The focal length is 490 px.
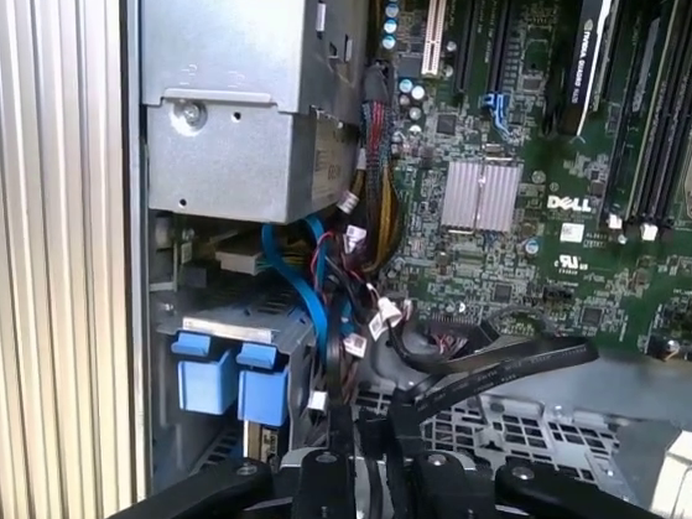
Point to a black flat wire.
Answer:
(501, 369)

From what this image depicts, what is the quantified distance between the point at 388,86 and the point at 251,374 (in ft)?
0.636

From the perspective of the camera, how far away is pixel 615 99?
29.3 centimetres

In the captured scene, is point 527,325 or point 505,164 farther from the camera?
point 527,325

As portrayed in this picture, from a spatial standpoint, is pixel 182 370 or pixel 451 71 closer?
pixel 182 370

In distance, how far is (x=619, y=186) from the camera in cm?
28.9

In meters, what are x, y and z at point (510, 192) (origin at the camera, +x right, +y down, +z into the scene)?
(0.102, -0.041, 0.309)

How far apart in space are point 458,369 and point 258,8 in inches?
9.73

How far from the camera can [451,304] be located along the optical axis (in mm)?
339

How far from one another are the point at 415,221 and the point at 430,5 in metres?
0.129

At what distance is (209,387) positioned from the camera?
22.8cm

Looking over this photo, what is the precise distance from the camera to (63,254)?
40.8cm

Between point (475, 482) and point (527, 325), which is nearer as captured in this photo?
point (475, 482)

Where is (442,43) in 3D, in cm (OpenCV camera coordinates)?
(5.8, -13.0, 29.9)

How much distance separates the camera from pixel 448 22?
297 millimetres

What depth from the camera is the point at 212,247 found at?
264 millimetres

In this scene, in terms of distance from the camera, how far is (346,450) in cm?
11.6

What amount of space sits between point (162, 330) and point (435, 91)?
21.6 cm
